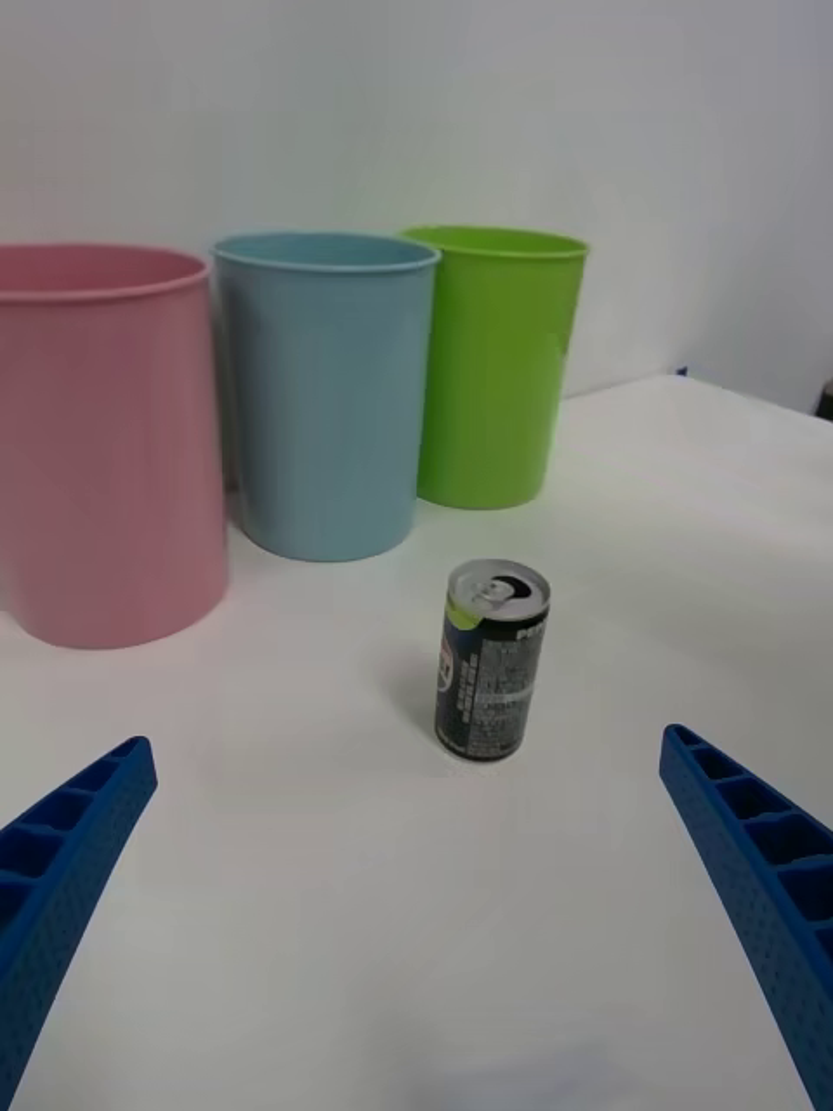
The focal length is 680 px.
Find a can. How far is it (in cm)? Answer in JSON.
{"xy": [491, 655], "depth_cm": 33.8}
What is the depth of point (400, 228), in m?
0.62
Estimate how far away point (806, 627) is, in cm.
49.4
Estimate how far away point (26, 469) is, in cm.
37.3
